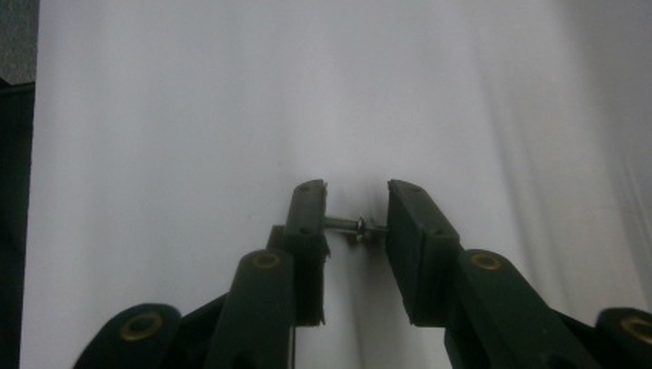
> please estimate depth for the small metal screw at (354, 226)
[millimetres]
95 mm
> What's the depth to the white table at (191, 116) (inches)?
4.8 in
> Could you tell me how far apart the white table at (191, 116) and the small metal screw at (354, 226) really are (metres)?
0.074 m
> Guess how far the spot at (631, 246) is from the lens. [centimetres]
11.0 cm
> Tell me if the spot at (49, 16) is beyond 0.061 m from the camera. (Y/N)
Y
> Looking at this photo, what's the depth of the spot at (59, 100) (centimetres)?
12.5 cm
